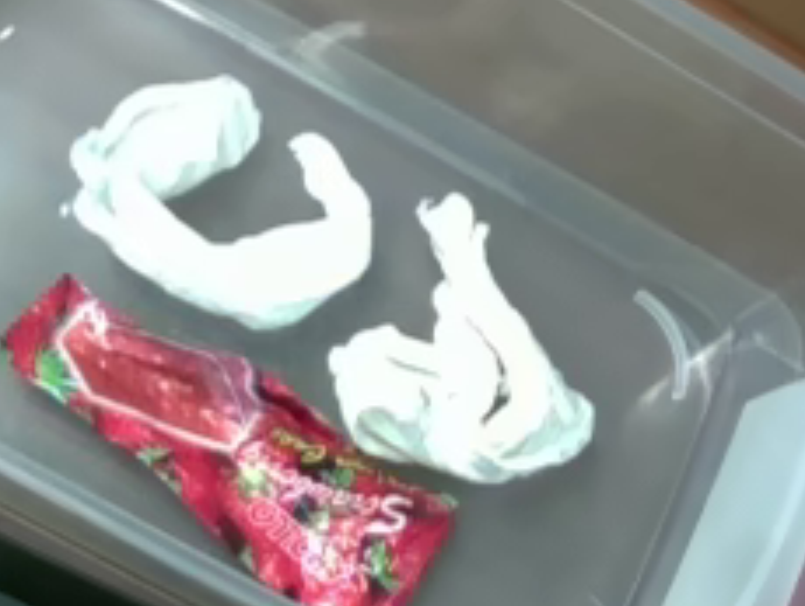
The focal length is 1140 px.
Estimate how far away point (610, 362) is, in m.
0.370
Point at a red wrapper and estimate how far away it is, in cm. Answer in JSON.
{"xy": [330, 530], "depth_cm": 32.2}
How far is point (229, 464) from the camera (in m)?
0.321
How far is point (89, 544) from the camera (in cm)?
30.9
